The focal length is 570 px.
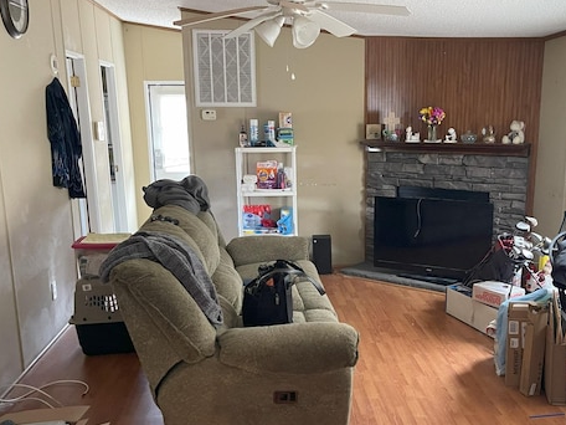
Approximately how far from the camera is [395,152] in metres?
5.63

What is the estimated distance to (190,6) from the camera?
506 centimetres

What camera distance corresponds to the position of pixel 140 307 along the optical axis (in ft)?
7.82

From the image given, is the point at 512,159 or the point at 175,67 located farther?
the point at 175,67

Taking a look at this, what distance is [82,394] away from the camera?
3.29 meters

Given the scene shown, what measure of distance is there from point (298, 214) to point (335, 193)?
1.43 ft

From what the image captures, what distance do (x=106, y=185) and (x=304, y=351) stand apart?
3936 millimetres

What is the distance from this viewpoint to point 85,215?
16.9ft

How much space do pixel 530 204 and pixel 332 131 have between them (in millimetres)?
2101

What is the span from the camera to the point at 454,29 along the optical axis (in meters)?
5.12

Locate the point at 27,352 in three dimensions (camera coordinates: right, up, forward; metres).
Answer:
(-1.59, -0.87, 3.63)

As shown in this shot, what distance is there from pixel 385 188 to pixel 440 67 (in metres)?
1.29

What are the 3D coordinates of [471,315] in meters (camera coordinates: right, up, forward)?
(1.41, -0.77, 4.15)

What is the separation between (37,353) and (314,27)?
2.68 metres

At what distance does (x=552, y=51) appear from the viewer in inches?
203

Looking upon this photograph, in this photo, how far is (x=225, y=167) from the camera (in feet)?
18.3

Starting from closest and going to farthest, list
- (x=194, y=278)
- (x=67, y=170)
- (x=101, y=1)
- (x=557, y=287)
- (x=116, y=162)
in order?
(x=194, y=278) → (x=557, y=287) → (x=67, y=170) → (x=101, y=1) → (x=116, y=162)

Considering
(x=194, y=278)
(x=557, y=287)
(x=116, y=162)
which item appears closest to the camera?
(x=194, y=278)

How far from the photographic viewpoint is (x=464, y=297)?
167 inches

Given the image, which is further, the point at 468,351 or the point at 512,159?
the point at 512,159

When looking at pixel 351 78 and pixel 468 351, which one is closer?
pixel 468 351

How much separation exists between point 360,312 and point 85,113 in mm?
2945

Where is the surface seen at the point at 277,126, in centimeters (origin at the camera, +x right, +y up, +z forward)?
(-5, 82, 552)
